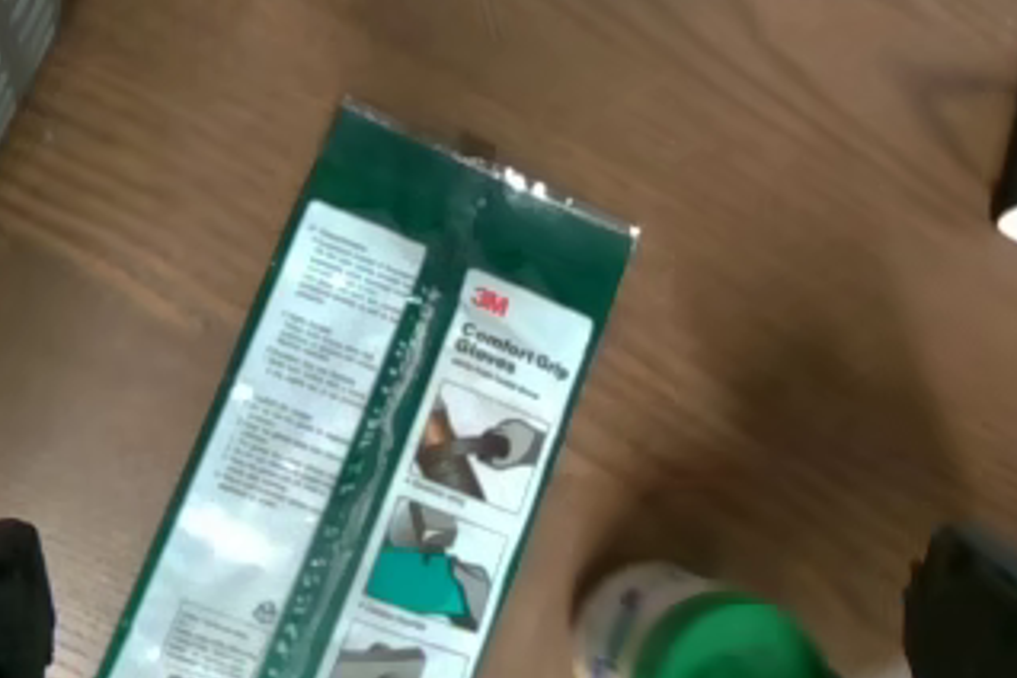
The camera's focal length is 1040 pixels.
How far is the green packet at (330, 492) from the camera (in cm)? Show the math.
Physical span ≈ 13.6 cm
Opposite edges: (200, 438), (516, 570)
Span in the image = √((516 − 200)² + (570 − 438)²) = 342 px
Distance = focal length × physical span / span in the image = 1040 × 13.6 / 342 = 41.4 cm
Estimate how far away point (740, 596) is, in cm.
36.4
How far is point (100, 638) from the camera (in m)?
0.381
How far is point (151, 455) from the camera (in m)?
0.398
